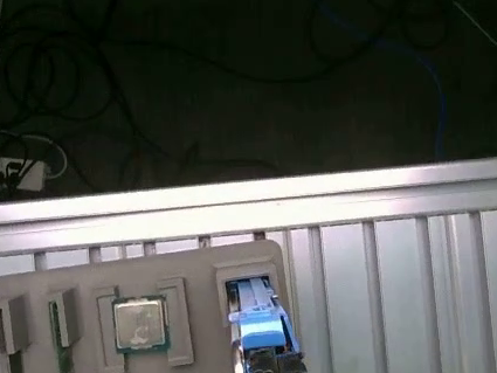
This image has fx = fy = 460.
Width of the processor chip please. 35 mm
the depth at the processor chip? 309 mm
